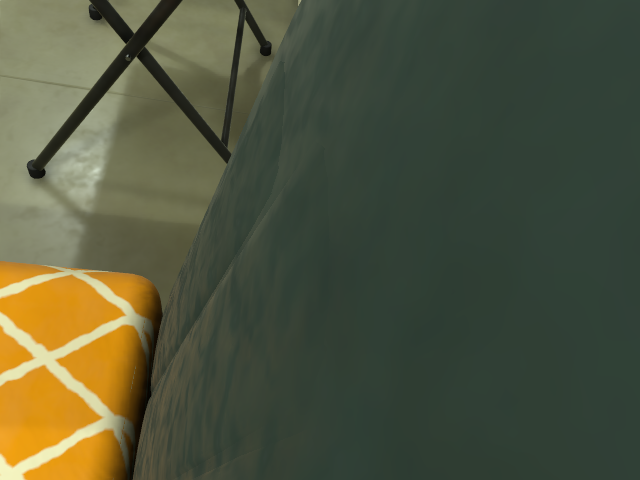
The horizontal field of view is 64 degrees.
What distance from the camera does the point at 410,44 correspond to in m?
0.126

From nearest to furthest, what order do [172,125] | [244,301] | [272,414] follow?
[272,414] → [244,301] → [172,125]

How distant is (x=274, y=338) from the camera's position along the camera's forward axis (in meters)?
0.171

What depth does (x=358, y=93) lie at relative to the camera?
0.500 feet

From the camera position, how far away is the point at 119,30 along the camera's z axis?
2.616 feet

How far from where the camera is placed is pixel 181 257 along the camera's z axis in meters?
1.052

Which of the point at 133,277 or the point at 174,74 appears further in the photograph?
the point at 174,74

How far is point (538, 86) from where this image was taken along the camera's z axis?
0.260 ft

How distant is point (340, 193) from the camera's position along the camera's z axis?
0.148 metres

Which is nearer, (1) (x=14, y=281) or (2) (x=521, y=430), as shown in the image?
(2) (x=521, y=430)

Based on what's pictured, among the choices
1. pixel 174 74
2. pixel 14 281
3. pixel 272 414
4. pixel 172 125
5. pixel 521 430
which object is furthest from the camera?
pixel 174 74

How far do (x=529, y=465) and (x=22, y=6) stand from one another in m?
1.611

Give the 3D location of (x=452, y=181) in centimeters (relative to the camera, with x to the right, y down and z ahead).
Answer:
(2.5, -1.1, 9.6)

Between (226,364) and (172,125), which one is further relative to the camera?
(172,125)

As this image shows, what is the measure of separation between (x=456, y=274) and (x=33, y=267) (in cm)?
57.7

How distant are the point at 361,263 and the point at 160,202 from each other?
104.8cm

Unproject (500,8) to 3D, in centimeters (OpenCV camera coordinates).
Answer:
(3.3, -4.2, 9.4)

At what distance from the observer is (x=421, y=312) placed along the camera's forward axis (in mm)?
96

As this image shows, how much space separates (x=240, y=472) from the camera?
0.174 meters

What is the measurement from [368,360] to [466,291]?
0.034 meters

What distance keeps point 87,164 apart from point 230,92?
0.349 meters

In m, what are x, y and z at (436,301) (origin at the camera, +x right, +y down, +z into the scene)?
(0.021, 0.011, 0.092)

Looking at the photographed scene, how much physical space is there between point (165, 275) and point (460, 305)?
0.998 metres
